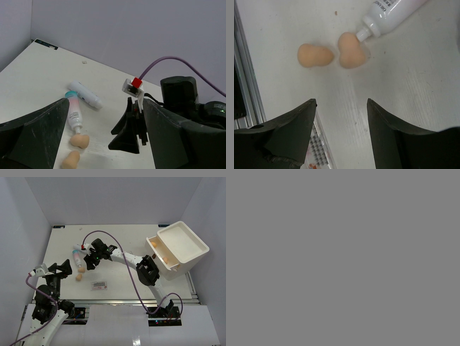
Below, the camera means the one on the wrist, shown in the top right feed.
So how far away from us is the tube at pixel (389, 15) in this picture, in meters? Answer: About 0.168 m.
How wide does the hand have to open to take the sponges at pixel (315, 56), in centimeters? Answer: About 3.1 cm.
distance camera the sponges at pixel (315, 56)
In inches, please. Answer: About 8.4 in.
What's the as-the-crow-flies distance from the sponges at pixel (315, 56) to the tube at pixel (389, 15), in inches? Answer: About 4.6 in.
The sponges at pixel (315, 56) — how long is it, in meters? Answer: About 0.057 m.
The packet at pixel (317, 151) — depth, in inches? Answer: About 10.0 in.
